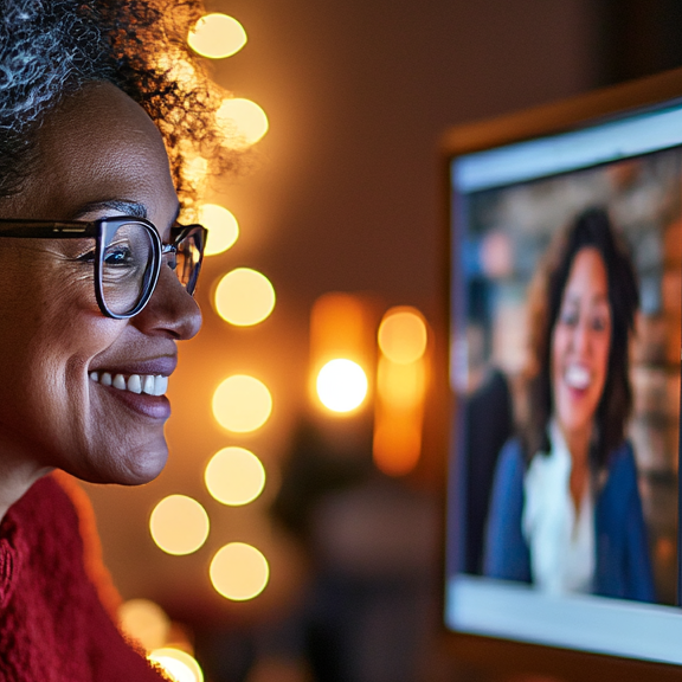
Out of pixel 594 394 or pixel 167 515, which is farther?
pixel 167 515

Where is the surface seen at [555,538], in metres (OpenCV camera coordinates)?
(0.20, 0.19, 1.03)

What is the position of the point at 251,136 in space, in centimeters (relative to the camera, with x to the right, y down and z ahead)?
(-19, -44, 237)

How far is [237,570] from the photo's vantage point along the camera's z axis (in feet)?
7.19

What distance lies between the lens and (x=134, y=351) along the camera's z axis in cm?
91

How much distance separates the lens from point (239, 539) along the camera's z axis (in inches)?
89.9

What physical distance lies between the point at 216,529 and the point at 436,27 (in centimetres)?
118

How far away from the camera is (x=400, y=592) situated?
5.95ft

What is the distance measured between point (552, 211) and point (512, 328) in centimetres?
12

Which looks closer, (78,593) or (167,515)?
(78,593)

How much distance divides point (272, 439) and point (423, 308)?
0.49m

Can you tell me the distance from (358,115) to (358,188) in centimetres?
16

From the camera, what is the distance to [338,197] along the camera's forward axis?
2.44 m

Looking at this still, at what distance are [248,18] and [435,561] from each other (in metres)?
1.62

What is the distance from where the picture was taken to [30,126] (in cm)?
88

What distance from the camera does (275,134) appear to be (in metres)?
2.44

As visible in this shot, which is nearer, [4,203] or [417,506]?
[4,203]

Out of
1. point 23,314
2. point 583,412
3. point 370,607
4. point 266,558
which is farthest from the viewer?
point 266,558

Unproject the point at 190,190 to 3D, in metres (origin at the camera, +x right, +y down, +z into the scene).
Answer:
(-0.17, -0.17, 1.20)

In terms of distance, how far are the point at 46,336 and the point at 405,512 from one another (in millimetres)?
1108

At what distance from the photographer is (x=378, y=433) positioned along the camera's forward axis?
6.60 ft

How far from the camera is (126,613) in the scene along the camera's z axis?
1.96 metres

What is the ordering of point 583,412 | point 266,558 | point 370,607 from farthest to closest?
point 266,558
point 370,607
point 583,412
